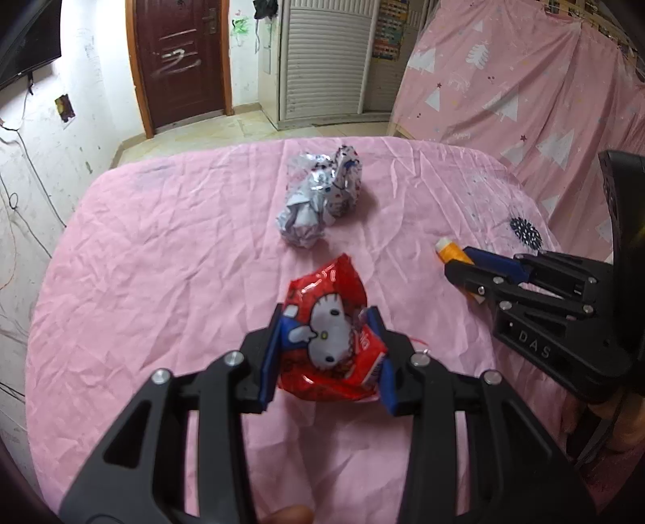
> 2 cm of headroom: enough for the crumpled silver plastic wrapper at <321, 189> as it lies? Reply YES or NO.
NO
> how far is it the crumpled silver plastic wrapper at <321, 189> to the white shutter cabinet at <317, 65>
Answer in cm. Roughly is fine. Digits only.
189
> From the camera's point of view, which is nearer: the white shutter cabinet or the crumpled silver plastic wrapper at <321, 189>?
crumpled silver plastic wrapper
